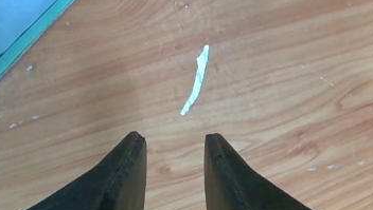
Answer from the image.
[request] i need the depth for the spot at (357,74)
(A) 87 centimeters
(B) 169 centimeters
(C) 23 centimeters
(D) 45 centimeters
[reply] C
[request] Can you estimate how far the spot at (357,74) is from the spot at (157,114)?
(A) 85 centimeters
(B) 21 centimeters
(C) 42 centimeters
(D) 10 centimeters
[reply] D
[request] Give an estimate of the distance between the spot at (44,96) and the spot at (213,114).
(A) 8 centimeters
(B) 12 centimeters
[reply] A
